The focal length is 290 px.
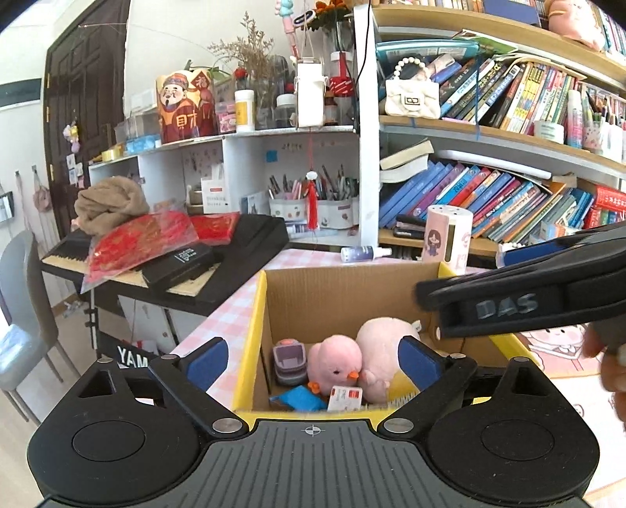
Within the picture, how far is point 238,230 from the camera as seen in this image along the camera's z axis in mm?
707

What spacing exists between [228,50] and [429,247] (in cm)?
75.4

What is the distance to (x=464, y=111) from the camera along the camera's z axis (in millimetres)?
545

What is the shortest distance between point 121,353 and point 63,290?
157.3 centimetres

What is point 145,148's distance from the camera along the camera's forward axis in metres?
0.857

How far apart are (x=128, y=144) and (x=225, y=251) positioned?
723mm

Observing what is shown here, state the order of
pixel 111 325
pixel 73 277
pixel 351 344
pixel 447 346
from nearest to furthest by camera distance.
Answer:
pixel 351 344 → pixel 447 346 → pixel 73 277 → pixel 111 325

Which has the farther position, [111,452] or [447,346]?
[447,346]

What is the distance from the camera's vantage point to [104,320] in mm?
1595

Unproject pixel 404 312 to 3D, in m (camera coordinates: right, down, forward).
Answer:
(0.118, 0.056, 0.368)

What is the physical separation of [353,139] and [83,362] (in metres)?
1.819

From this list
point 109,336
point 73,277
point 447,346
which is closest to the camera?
point 447,346

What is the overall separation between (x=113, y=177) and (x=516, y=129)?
1.316m

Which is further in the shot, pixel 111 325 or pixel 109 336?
pixel 111 325

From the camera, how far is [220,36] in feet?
2.614

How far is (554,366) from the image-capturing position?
0.998ft

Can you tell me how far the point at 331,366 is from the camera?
274mm

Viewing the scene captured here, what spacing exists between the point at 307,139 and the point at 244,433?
3.193ft

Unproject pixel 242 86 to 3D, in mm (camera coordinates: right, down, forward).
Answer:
(-237, -601, 800)

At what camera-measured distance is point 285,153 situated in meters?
0.949

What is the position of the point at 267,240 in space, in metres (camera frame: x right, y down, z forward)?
(-0.112, -0.070, 0.686)

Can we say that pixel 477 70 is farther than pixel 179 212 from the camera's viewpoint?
No

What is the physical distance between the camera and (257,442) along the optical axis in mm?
54
